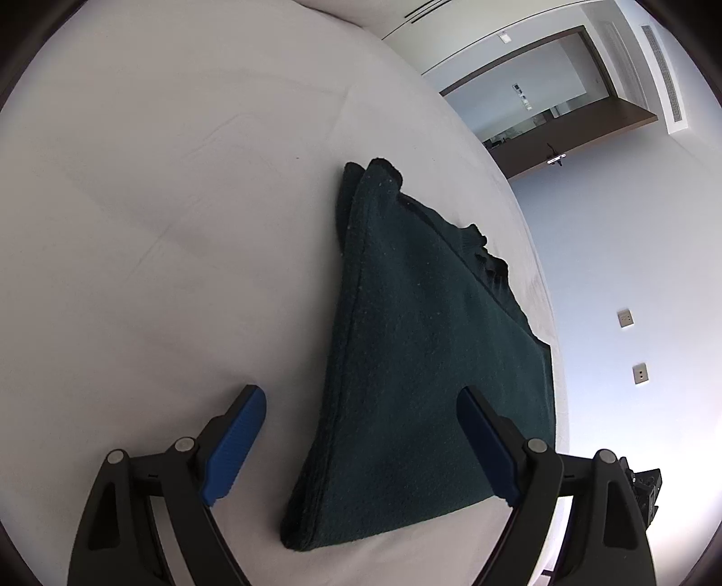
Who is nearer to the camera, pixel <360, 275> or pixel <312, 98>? Closer: pixel <360, 275>
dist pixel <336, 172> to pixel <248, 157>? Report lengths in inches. Straight line: 3.0 inches.
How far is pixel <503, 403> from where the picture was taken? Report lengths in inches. Looks like 9.7 inches.
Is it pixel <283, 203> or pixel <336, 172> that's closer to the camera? Pretty sure it's pixel <283, 203>.
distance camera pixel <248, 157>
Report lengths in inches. Close to 5.6 inches.
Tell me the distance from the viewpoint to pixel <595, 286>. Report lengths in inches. 50.2 inches.
